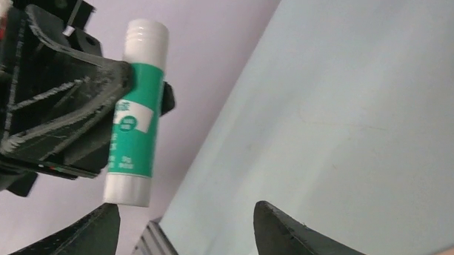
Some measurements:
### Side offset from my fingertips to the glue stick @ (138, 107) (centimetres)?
1.9 centimetres to the left

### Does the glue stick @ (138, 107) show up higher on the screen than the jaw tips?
Yes

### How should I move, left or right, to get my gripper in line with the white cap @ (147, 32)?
Left

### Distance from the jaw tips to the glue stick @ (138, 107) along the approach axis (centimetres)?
Approximately 2.5 centimetres

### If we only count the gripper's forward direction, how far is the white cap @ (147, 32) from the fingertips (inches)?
Approximately 2.1 inches

